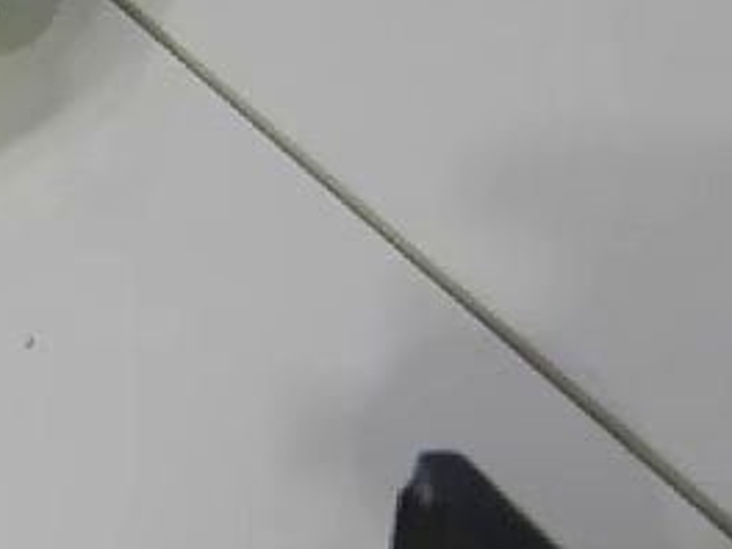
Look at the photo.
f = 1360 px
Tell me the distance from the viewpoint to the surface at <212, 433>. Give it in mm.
429 millimetres
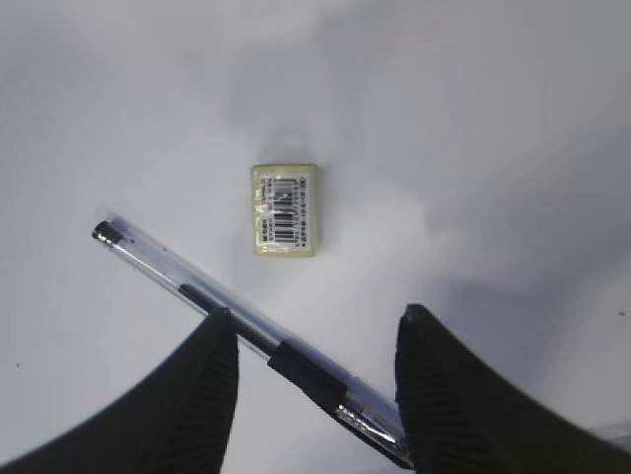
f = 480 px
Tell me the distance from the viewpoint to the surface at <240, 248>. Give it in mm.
181 millimetres
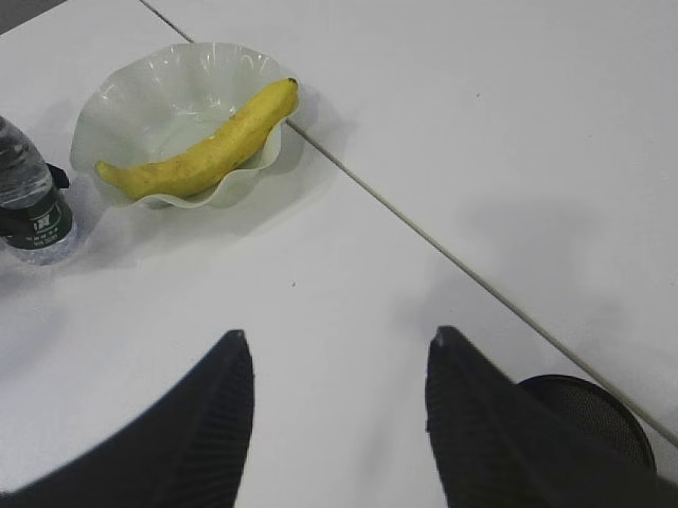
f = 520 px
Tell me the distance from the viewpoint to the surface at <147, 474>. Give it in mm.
66 millimetres
